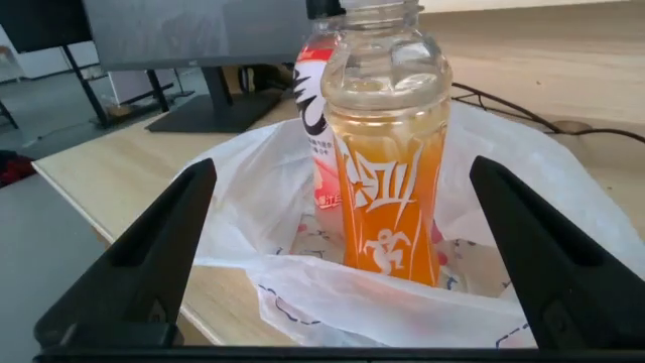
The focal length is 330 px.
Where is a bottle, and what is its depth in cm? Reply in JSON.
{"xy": [388, 74], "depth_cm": 15.5}
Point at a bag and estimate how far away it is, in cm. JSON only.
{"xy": [337, 306], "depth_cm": 22.3}
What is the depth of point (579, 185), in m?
0.22
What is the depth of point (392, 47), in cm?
15.4
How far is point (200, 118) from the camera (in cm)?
67.3
